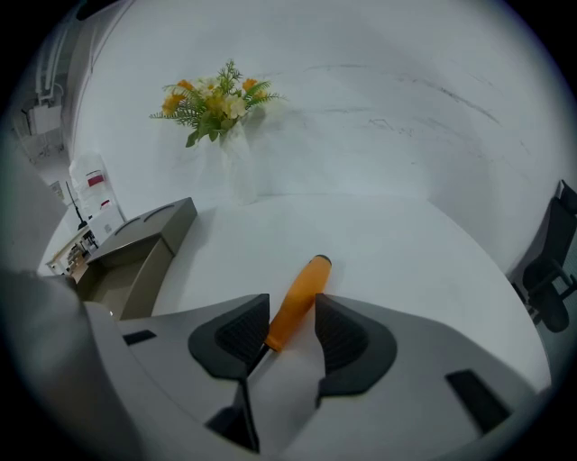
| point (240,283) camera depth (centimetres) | 13.8 |
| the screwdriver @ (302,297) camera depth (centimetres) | 11.0 |
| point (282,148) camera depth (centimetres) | 30.0 |
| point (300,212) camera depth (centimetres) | 26.8 |
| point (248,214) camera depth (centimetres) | 28.0 |
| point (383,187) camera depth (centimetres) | 30.1 |
